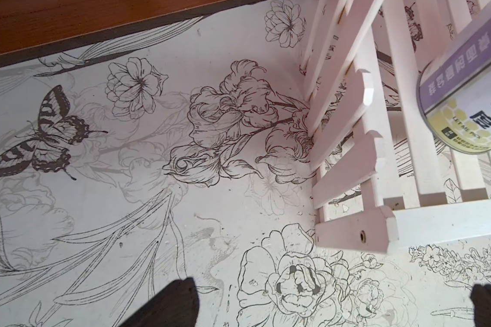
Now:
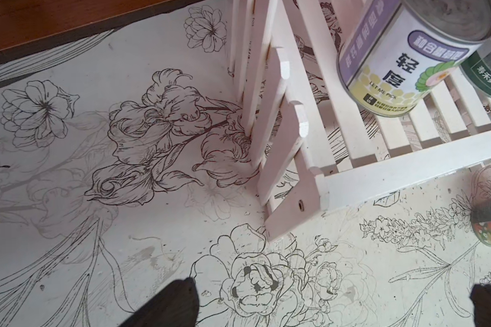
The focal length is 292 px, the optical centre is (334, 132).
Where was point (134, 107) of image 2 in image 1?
[212, 93]
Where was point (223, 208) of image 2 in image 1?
[279, 204]
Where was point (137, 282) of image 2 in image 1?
[196, 258]
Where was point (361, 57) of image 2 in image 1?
[448, 89]
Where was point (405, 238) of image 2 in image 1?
[456, 272]
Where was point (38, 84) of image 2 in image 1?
[136, 60]
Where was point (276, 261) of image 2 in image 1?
[320, 266]
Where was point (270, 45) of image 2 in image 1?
[354, 63]
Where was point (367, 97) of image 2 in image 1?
[447, 130]
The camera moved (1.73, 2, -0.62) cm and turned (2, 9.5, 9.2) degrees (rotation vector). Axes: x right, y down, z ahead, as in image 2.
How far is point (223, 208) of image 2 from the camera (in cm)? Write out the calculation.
Same point in image 1: (279, 204)
Lens distortion: small, but non-square pixels can throw off triangulation
Depth ≈ 28.4 cm
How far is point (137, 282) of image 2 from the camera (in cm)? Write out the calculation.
Same point in image 1: (196, 258)
Lens distortion: small, but non-square pixels can throw off triangulation
Depth ≈ 24.2 cm
